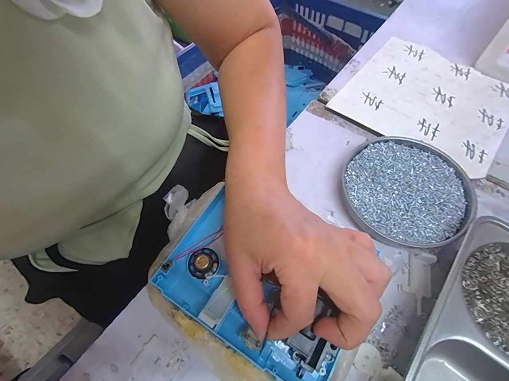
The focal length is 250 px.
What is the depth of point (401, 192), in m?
0.28
